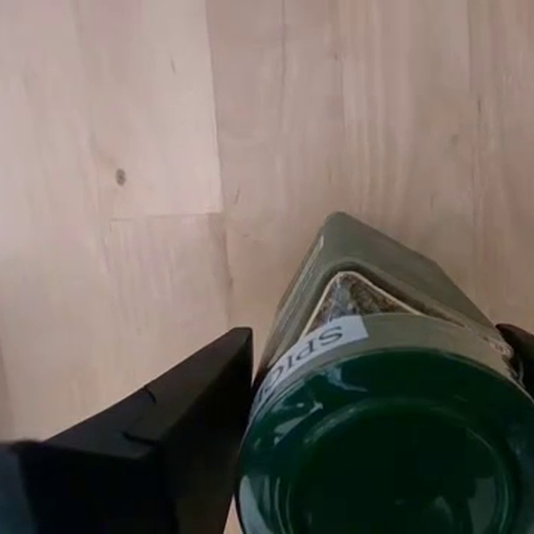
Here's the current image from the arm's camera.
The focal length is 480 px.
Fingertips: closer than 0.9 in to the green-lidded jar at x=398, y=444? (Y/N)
N
